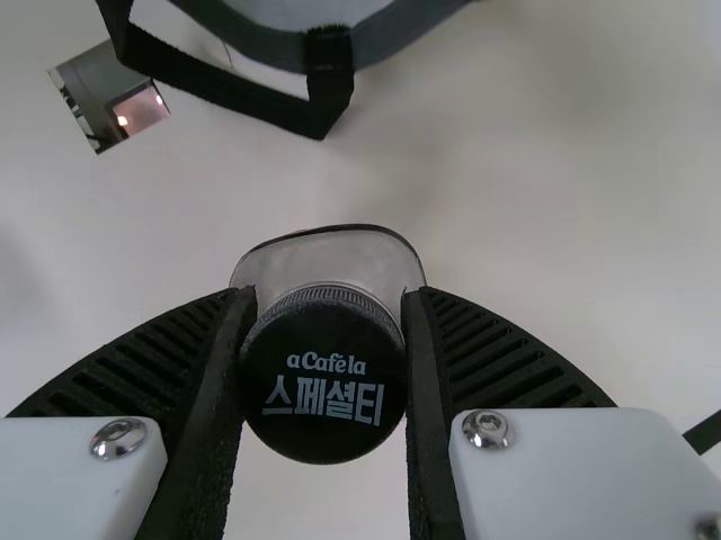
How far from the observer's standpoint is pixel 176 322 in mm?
99

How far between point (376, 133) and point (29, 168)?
0.243m

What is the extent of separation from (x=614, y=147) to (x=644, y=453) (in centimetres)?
32.1

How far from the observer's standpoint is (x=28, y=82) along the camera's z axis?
0.307m

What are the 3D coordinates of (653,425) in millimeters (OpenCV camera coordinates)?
(42, 23, 63)

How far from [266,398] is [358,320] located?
0.087 ft

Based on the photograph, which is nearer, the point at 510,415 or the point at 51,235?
the point at 510,415

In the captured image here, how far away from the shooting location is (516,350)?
0.087 m

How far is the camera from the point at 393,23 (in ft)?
0.760

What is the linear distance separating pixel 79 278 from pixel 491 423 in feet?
1.042

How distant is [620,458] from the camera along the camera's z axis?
0.059 meters

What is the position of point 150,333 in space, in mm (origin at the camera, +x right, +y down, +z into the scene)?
(-44, 14, 93)

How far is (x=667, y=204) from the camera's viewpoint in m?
0.320

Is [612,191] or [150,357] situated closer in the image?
[150,357]

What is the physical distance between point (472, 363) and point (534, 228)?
0.256 meters

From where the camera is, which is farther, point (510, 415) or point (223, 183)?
point (223, 183)

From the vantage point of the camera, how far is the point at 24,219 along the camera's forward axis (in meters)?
0.301

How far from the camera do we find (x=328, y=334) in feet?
0.305

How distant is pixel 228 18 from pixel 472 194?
0.617 ft

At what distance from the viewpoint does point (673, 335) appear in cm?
31.4

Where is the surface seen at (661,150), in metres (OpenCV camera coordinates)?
(0.221, -0.088, 0.322)
